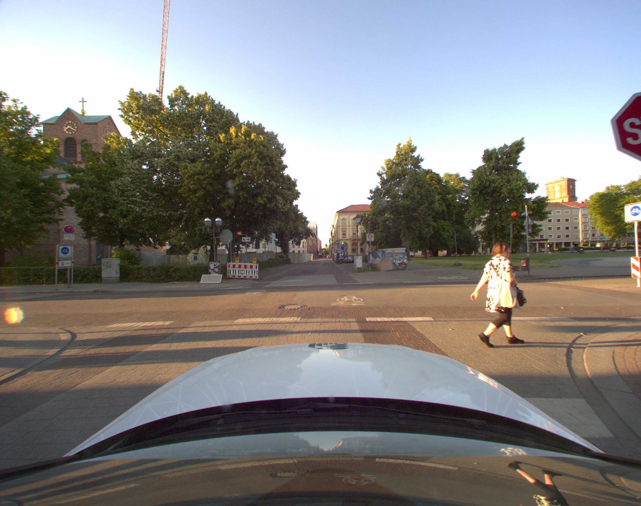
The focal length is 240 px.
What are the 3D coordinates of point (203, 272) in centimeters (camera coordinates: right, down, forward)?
(-730, 126, 1446)

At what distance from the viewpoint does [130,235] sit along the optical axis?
32.1 meters

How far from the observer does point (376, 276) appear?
1454cm

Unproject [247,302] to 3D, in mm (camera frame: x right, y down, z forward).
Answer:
(-2364, 1536, 7282)

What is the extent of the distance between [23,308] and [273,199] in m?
12.5

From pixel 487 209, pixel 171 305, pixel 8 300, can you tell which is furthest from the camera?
pixel 487 209

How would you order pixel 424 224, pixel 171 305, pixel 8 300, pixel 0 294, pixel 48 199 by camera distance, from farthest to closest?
1. pixel 48 199
2. pixel 424 224
3. pixel 0 294
4. pixel 8 300
5. pixel 171 305

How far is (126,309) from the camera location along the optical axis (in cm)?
705

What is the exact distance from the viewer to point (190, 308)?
22.6ft

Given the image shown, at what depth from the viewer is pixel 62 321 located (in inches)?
242

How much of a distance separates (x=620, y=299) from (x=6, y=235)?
30688 mm

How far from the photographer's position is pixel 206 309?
22.3ft

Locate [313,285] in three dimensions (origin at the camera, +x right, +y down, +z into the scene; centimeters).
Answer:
(-53, 152, 1069)

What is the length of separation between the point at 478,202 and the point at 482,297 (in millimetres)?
18016

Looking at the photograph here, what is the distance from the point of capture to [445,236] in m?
35.0

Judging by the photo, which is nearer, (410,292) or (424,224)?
(410,292)

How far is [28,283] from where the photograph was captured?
46.0 feet

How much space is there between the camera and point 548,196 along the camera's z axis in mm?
16965

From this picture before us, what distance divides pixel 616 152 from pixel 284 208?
1523cm

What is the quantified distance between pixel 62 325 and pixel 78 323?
0.95 feet

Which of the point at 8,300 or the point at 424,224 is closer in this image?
the point at 8,300

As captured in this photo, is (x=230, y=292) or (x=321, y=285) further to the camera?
(x=321, y=285)

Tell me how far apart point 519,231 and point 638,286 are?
11.7 meters
